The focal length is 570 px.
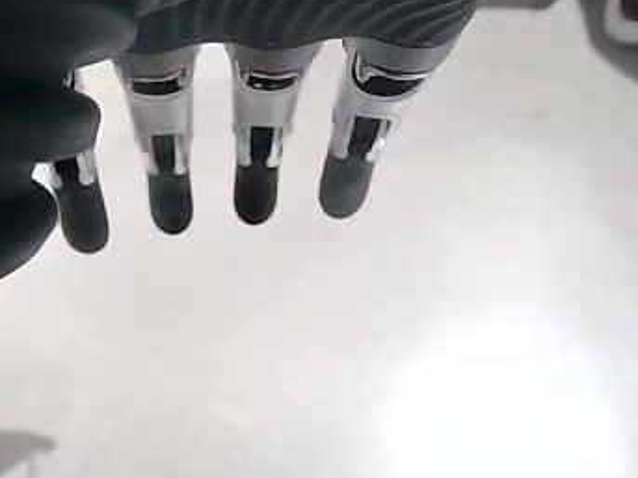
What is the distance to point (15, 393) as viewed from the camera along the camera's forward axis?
63.5cm

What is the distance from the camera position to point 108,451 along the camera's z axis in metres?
0.620

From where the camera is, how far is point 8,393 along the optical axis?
2.082ft

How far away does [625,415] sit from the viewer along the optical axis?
0.680 meters

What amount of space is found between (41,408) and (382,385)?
40.6 cm

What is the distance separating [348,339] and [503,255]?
21.1 cm

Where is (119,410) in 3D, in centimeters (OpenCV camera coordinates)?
(-23.5, 20.3, 63.8)

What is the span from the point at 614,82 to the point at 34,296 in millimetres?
787

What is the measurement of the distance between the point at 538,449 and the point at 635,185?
34.5cm

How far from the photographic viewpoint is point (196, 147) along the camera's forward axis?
0.771 m

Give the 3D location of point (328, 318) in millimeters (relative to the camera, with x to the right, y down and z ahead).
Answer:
(10, 97, 697)

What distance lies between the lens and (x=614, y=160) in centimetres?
79.7

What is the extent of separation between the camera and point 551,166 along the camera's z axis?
78.8 centimetres

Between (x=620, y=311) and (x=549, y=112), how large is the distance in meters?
0.264

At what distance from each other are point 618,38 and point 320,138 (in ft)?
1.313

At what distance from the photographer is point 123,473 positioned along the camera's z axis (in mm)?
613

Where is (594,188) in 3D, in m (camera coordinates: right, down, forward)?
(0.324, -0.056, 0.781)

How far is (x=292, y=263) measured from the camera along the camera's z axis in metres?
0.720
